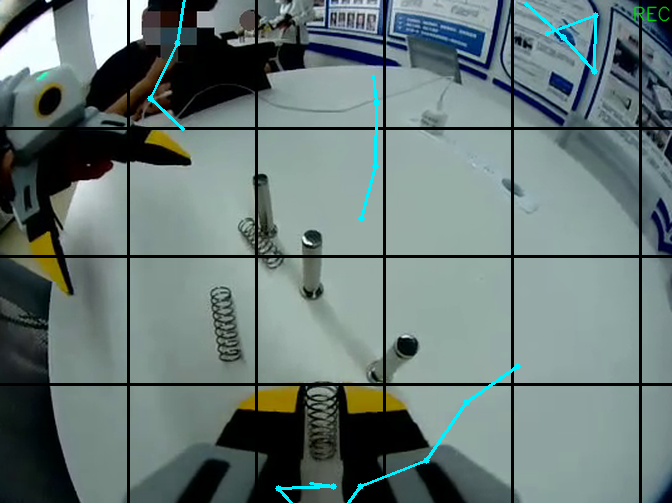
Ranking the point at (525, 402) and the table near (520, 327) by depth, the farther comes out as the table near (520, 327).
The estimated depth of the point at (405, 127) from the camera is 403 millimeters.
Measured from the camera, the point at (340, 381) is 151 millimeters away.
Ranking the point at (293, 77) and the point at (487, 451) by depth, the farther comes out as the point at (293, 77).
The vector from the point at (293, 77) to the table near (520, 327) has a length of 718 millimeters.
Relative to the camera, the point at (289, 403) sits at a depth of 80 millimeters.
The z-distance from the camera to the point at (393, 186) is 285 millimeters.
